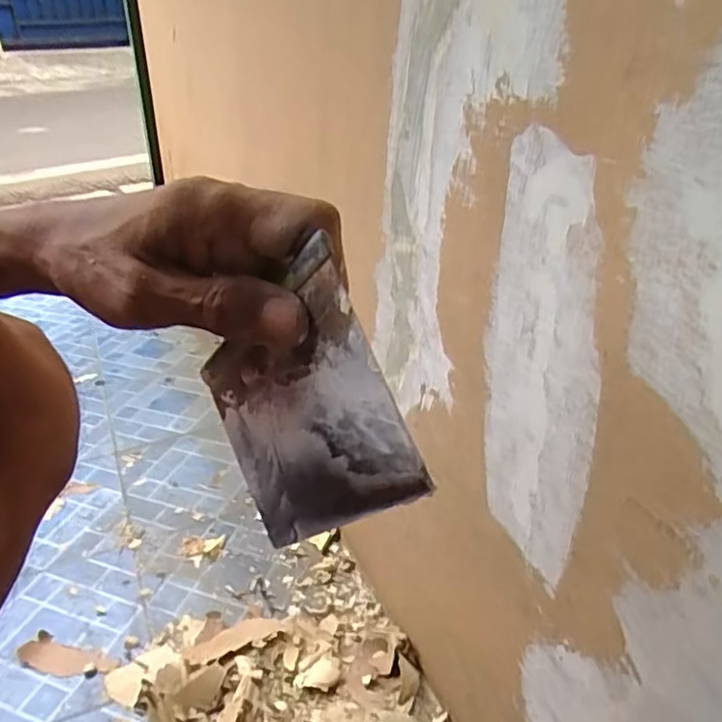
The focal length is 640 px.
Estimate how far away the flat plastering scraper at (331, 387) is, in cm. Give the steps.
Opposite edges: (314, 233), (427, 496)
Actual span ≈ 10.9 cm
Span in the image = √((427 - 314)² + (496 - 233)²) = 286 px
Depth = focal length × actual span / span in the image = 640 × 10.9 / 286 = 24.4 cm
